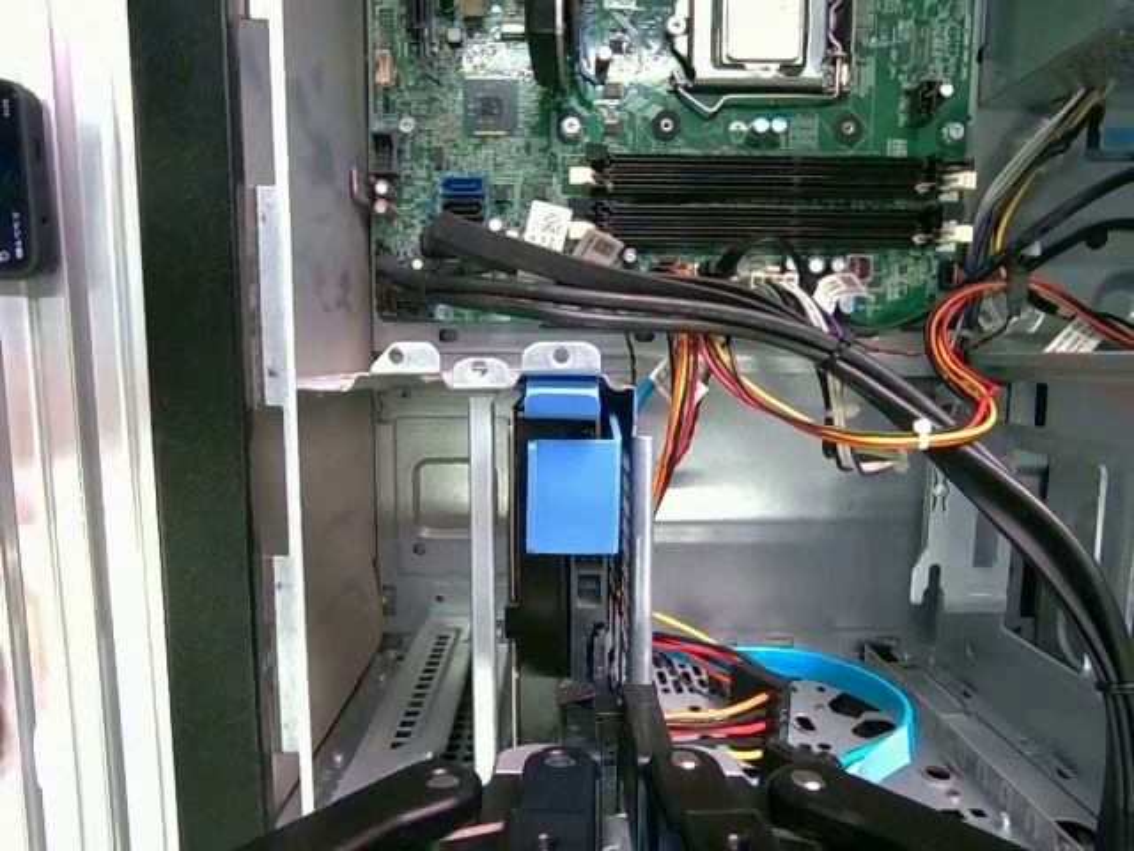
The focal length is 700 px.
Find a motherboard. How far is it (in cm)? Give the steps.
Position in the image: (679, 132)
Endpoints: (371, 162), (964, 162)
Span in the image = 964 − 371 = 593 px
Actual span ≈ 23.7 cm
Distance from the camera = focal length × actual span ÷ span in the image = 700 × 23.7 ÷ 593 = 28.0 cm
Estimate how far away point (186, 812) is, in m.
0.148
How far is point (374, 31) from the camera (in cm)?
28.1
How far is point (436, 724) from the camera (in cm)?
22.6
